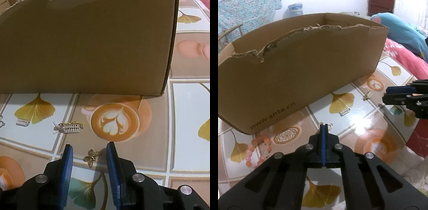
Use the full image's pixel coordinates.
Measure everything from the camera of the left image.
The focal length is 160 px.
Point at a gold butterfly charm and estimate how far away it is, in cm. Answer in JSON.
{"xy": [91, 157], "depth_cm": 13.0}
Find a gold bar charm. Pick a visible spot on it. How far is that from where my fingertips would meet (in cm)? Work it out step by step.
Where the fingertips would meet: pixel (89, 153), depth ≈ 12.9 cm
Gold bar charm: pixel (71, 126), depth ≈ 15.1 cm
Forward = object depth - fingertip depth = 15.1 - 12.9 = 2.2 cm
Right of the fingertips ≈ -1.7 cm
Down from the fingertips ≈ -2.0 cm
Straight-line distance = √(forward² + right² + down²) = √(2.2² + (-1.7)² + (-2.0)²) = 3.4 cm
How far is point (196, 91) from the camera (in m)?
0.135
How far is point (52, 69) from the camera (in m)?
0.145
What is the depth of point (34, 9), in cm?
9.1
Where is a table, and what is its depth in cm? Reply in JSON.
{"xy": [206, 145], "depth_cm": 10.5}
